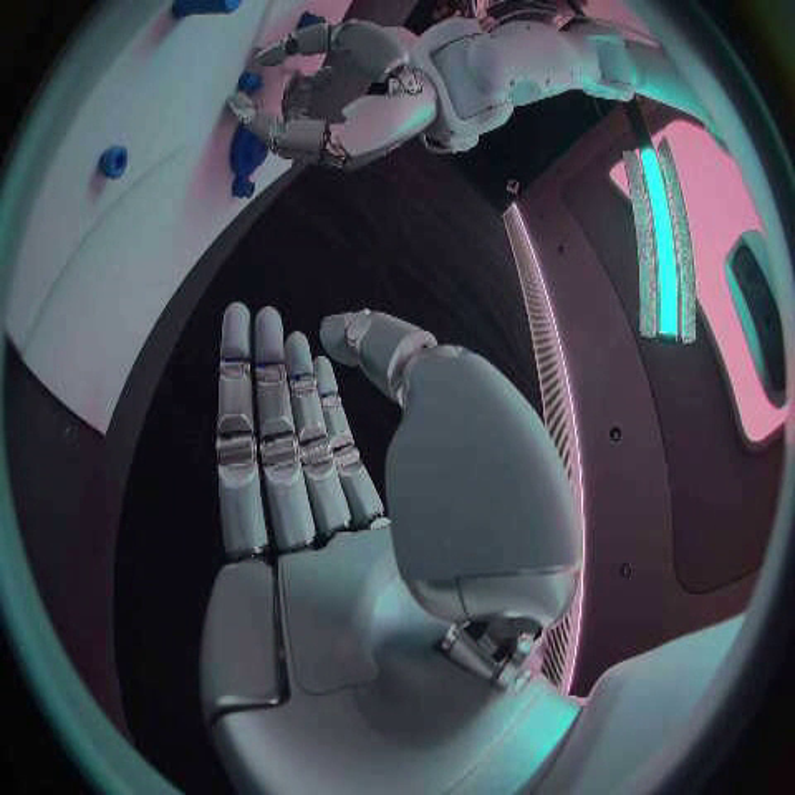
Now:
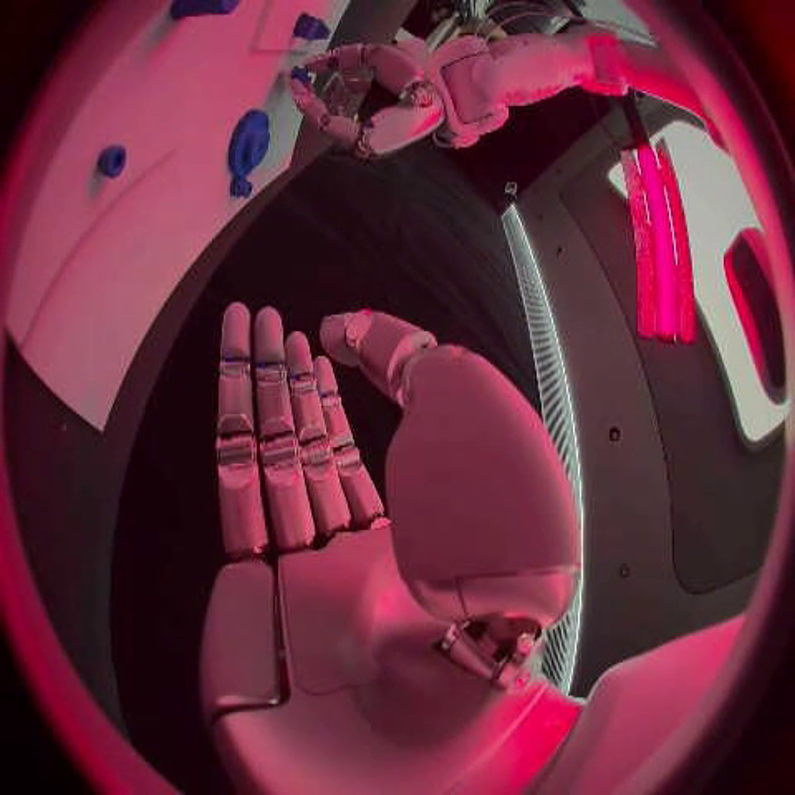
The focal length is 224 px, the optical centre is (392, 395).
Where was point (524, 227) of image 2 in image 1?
[525, 227]
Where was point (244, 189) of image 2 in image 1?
[246, 189]
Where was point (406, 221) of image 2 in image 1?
[407, 221]
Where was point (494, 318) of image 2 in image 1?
[495, 319]
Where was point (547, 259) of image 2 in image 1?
[549, 259]
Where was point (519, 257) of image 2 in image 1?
[520, 257]
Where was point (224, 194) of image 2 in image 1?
[226, 195]
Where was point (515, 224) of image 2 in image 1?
[517, 223]
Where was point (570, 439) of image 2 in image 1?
[572, 442]
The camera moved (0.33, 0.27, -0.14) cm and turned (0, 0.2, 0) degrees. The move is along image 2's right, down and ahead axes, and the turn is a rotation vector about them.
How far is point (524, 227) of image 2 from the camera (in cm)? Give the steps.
In image 1: (525, 227)
Lens distortion: too large to triangulate
Depth ≈ 209.5 cm
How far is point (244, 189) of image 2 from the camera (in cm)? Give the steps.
In image 1: (246, 189)
Lens distortion: too large to triangulate
Depth ≈ 17.5 cm
